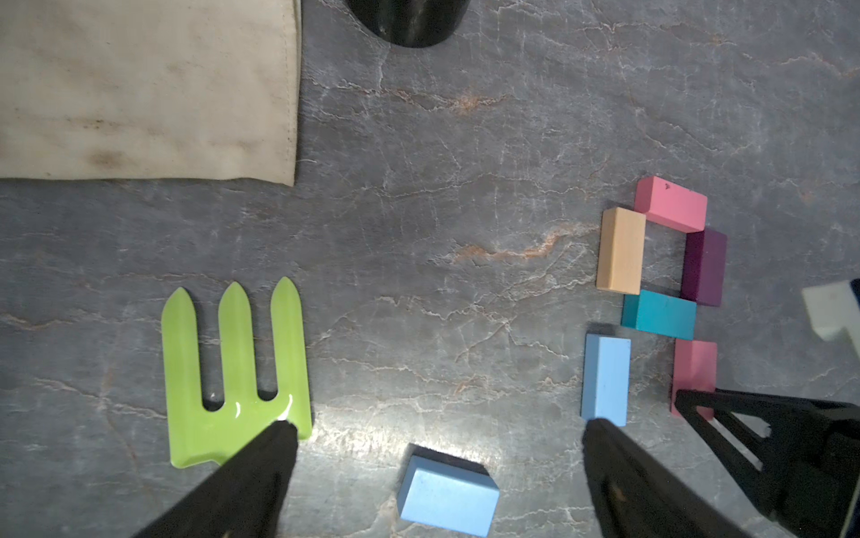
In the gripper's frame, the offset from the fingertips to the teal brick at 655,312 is 6.9 in to the right, 2.0 in down and 5.2 in forward.
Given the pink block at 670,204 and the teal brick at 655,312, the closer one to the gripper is the teal brick.
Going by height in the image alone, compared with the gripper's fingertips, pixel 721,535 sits lower.
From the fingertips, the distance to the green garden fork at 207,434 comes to 5.6 in.
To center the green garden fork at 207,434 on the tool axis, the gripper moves 4.8 in to the left and 2.4 in down.
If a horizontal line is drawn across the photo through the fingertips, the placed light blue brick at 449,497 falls below it.
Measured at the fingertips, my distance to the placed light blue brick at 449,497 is 5.0 in.
